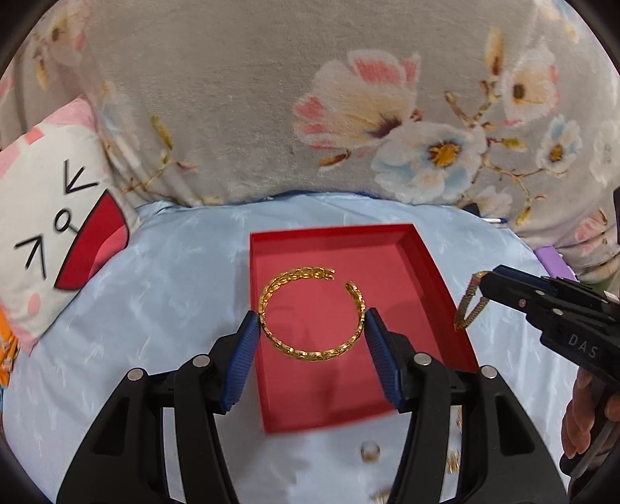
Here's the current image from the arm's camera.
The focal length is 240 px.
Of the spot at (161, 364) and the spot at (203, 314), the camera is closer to the spot at (161, 364).
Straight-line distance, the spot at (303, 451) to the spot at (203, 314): 8.0 in.
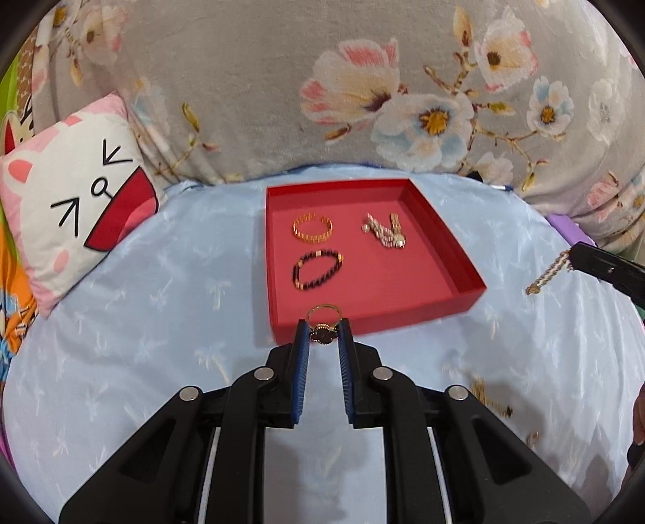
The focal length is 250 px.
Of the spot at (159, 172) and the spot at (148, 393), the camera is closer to the spot at (148, 393).
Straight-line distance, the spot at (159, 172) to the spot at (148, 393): 19.3 in.
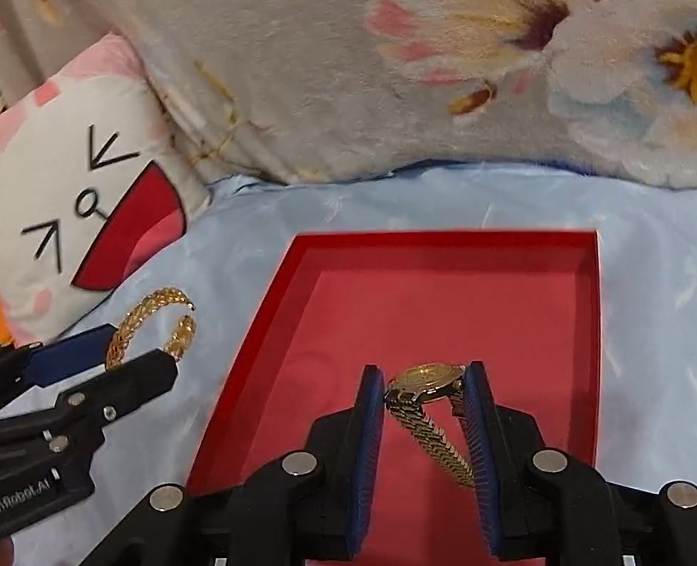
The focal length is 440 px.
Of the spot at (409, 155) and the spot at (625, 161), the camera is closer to the spot at (625, 161).
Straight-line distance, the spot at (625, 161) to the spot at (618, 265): 4.3 in.
